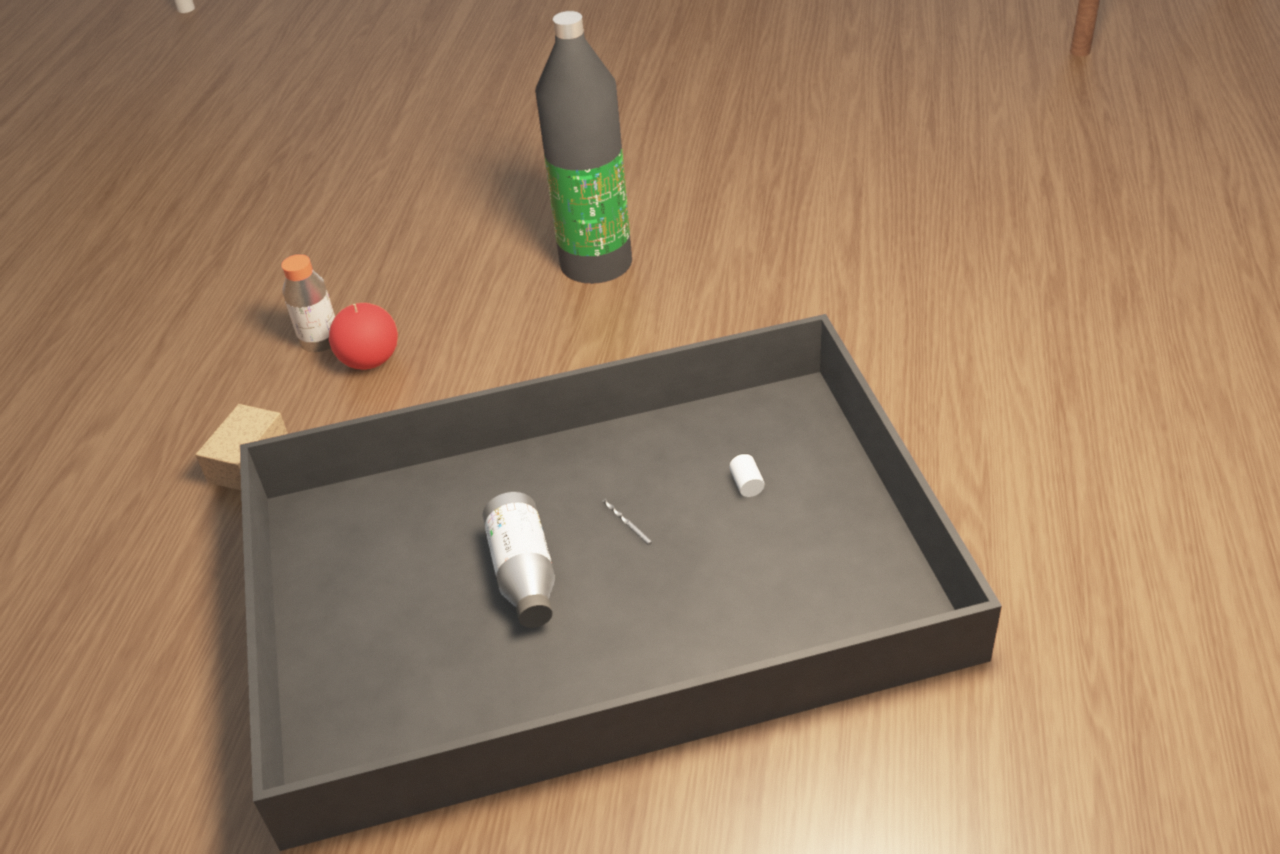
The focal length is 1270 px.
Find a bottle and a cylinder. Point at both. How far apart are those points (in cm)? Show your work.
Bottle: pixel (307, 303), depth ≈ 139.8 cm
Cylinder: pixel (746, 475), depth ≈ 121.7 cm
Offset across the image ≈ 50.2 cm
Depth offset = 139.8 − 121.7 = 18.1 cm
Distance = √(offset across the image² + depth offset²) = √(50.2² + 18.1²) = 53.4 cm
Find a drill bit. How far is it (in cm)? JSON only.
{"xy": [629, 523], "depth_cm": 120.9}
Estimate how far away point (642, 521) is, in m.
1.22
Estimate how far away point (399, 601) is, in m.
1.17
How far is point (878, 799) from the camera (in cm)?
99.0
